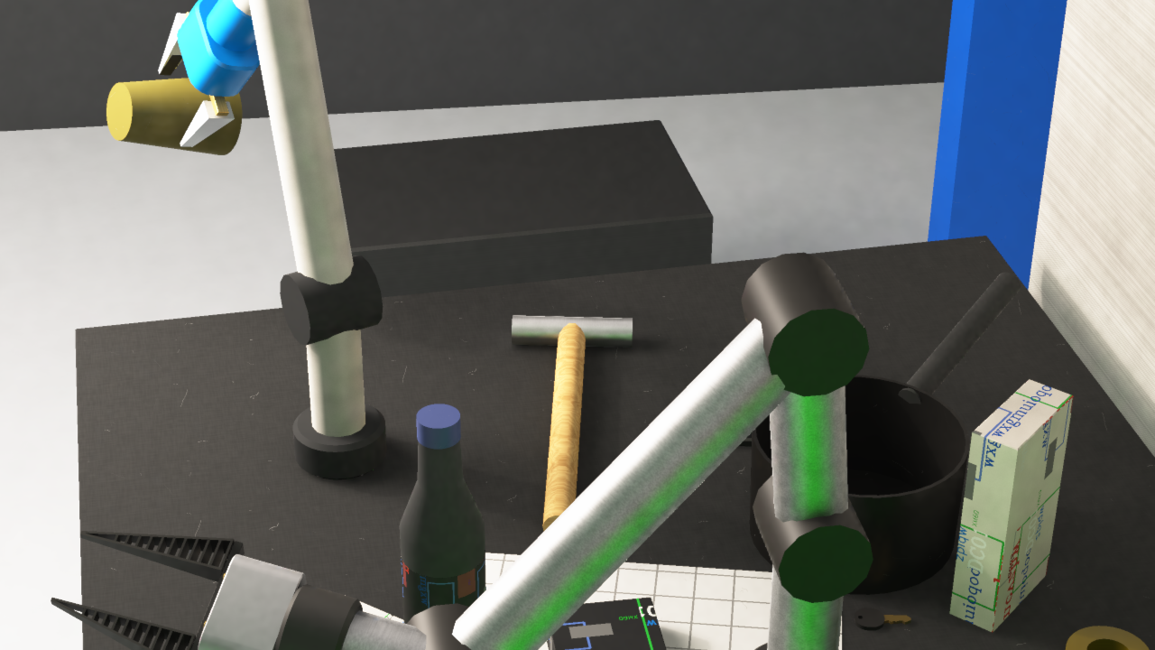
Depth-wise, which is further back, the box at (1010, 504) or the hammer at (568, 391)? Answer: The hammer, by depth.
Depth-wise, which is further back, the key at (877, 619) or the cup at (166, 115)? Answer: The cup, by depth.
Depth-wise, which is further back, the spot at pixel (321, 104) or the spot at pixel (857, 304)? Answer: The spot at pixel (857, 304), by depth.
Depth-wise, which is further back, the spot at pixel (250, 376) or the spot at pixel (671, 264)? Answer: The spot at pixel (671, 264), by depth.
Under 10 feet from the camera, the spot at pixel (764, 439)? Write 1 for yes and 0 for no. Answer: 1
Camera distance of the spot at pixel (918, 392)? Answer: Depth: 5.7 feet.
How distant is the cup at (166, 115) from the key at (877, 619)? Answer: Somewhere around 2.6 feet.
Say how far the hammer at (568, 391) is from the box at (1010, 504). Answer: Estimated: 1.5 feet.
